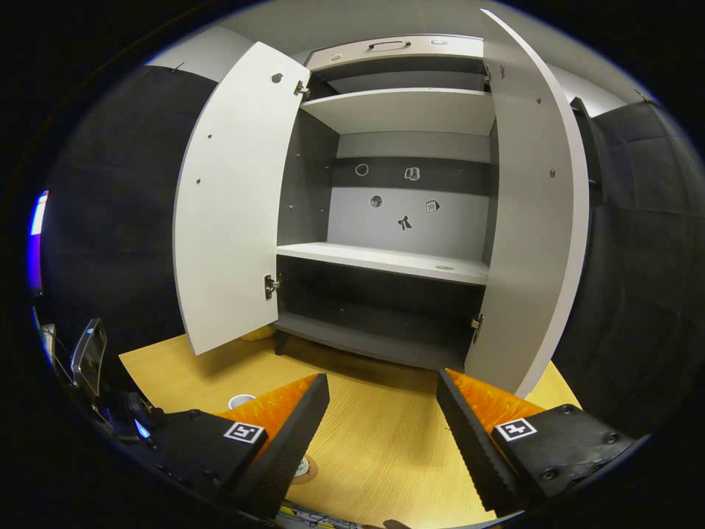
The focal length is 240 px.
**Question:** The surface at (387,427) is it farther from camera than the surface at (396,353)? Reply YES or NO.
**Answer:** NO

**Question:** What is the distance between the camera and the surface at (230,146)? Answer in cm.
**Answer:** 35

**Question:** From this vantage point, how far off is the surface at (262,380)? Answer in cm.
**Answer:** 53

